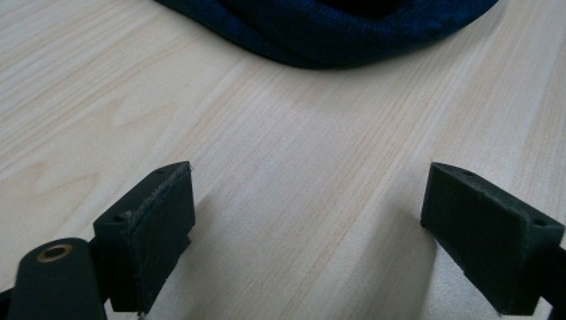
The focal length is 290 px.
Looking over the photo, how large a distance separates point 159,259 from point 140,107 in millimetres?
85

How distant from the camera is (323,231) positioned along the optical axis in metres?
0.11

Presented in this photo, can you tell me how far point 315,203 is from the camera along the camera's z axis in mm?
111

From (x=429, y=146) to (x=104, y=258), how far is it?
0.396ft

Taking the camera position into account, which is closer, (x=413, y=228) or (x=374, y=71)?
(x=413, y=228)

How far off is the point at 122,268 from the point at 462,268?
0.08 metres

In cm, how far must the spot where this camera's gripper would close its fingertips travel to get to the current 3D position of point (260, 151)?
2.3

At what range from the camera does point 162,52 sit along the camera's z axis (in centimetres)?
14.6

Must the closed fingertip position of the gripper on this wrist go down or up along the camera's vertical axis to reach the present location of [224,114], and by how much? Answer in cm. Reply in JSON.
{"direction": "up", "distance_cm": 2.8}

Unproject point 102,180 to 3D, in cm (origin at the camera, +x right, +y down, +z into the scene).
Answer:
(-7.2, 0.8, 11.4)

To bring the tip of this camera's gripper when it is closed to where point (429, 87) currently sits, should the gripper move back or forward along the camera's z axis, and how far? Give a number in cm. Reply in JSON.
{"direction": "forward", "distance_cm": 2.4}

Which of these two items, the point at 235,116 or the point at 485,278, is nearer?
the point at 485,278

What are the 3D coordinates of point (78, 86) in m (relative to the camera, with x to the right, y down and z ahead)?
(-0.097, -0.035, 0.136)

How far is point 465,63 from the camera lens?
0.14 m

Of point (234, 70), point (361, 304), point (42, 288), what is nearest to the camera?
point (42, 288)

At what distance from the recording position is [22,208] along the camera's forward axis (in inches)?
4.28

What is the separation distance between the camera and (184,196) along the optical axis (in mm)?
83

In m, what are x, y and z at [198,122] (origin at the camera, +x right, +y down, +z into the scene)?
(-0.037, -0.017, 0.127)

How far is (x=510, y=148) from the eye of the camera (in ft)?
0.40

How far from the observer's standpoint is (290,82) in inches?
5.43

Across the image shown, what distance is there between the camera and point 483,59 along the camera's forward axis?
147mm

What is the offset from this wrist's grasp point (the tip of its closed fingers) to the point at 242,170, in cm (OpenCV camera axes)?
(-2.6, -0.4, 0.4)

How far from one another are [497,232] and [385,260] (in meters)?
0.04

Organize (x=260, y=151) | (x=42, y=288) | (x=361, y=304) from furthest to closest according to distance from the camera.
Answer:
(x=260, y=151), (x=361, y=304), (x=42, y=288)

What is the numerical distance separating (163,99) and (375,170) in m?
0.10

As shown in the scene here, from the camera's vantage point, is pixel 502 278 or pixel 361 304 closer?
pixel 502 278

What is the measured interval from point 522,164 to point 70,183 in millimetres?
184
